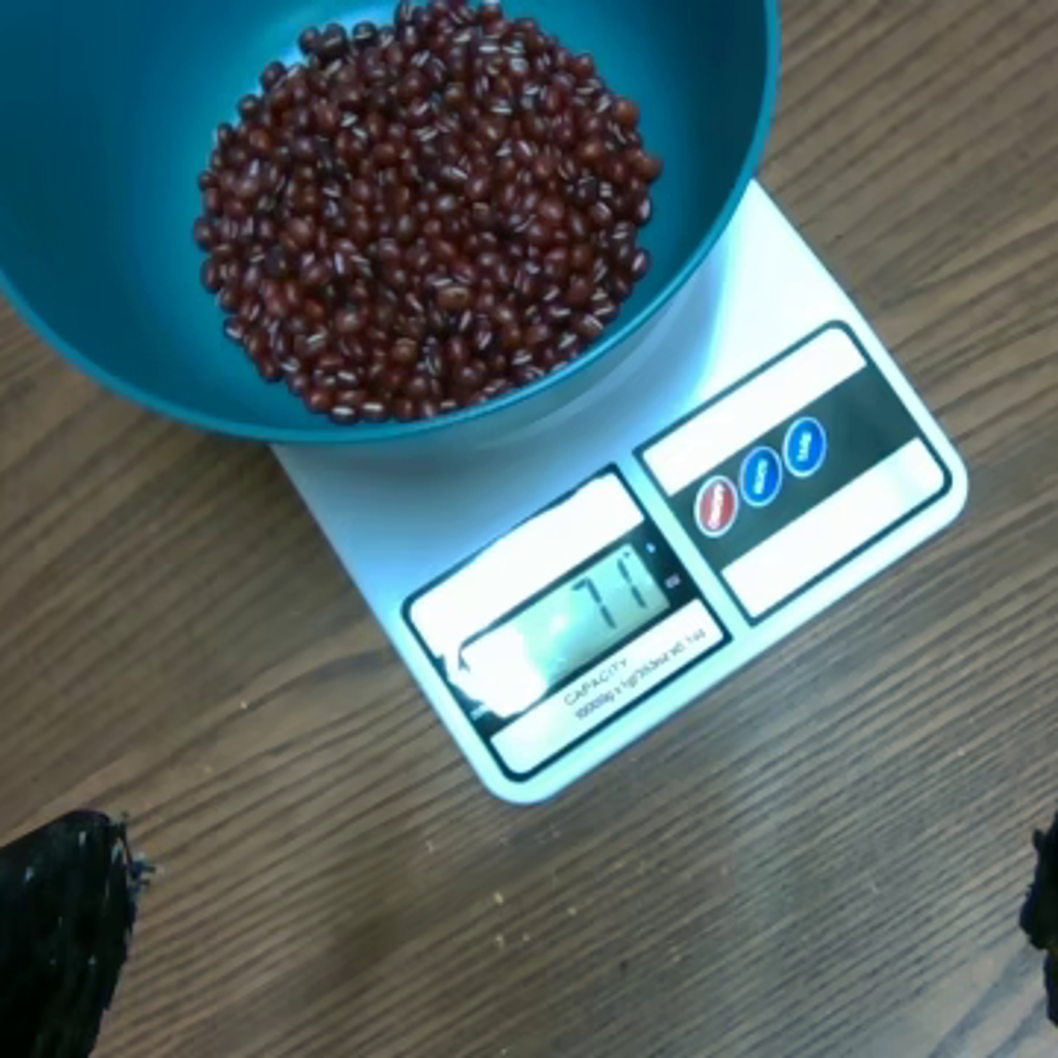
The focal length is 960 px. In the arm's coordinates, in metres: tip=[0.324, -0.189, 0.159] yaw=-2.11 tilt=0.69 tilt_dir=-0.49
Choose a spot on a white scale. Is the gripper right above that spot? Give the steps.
White scale: pixel (589, 562)
Where the gripper would land: (617, 800)
Offset right in the picture ~ -0.007 m
Offset up in the picture ~ 0.061 m
Picture right, in the arm's axes = (cos(yaw), sin(yaw)) = (cos(-2.11), sin(-2.11)) = (-0.513, -0.858)
Picture up, in the arm's axes = (-sin(yaw), cos(yaw)) = (0.858, -0.513)
Move = offset right * picture right + offset up * picture up = -0.007 * (-0.513, -0.858) + 0.061 * (0.858, -0.513) = (0.056, -0.025) m
New position = tip + move = (0.324, -0.189) + (0.056, -0.025) = (0.380, -0.214) m
Length of the move = sqrt(0.056**2 + (-0.025)**2) = 0.061 m
Lined up (within 0.02 m)? 0.061 >= 0.02, so no
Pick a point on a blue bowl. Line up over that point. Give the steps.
Blue bowl: pixel (95, 86)
Where the gripper would land: (617, 800)
Offset right in the picture ~ -0.121 m
Offset up in the picture ~ 0.162 m
Picture right, in the arm's axes = (cos(yaw), sin(yaw)) = (cos(-2.11), sin(-2.11)) = (-0.513, -0.858)
Picture up, in the arm's axes = (-sin(yaw), cos(yaw)) = (0.858, -0.513)
Move = offset right * picture right + offset up * picture up = -0.121 * (-0.513, -0.858) + 0.162 * (0.858, -0.513) = (0.201, 0.021) m
New position = tip + move = (0.324, -0.189) + (0.201, 0.021) = (0.525, -0.168) m
Length of the move = sqrt(0.201**2 + 0.021**2) = 0.202 m
Already lined up (within 0.02 m)? 0.202 >= 0.02, so no
